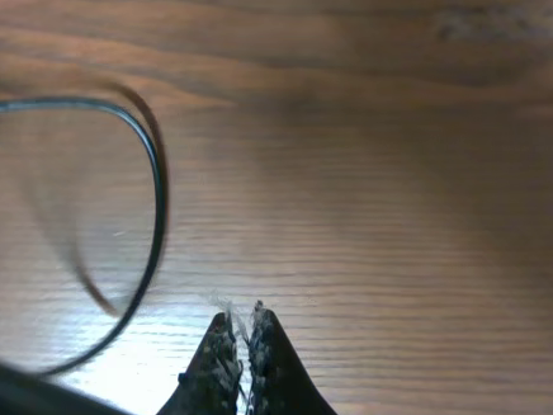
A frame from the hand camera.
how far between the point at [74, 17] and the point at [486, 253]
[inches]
9.3 inches
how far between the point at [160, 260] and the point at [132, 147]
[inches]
2.3 inches
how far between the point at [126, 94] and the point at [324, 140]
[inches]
4.0 inches
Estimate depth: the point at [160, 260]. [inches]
7.9 inches
